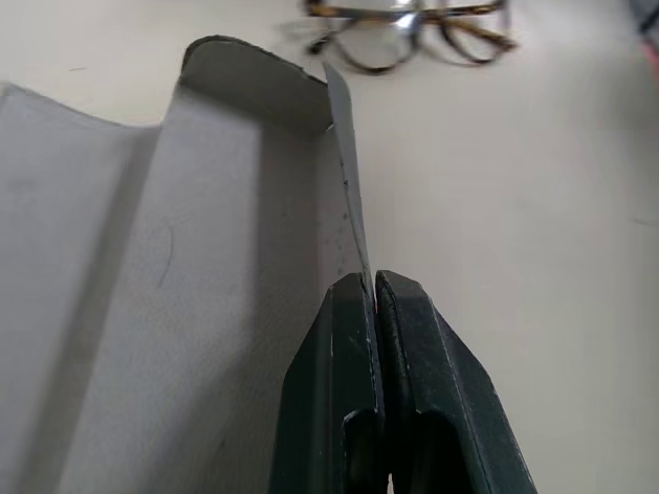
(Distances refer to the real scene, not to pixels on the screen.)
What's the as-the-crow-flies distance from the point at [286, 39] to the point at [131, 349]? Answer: 159 millimeters
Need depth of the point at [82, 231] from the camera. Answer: 120 millimeters
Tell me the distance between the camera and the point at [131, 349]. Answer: 98 millimeters
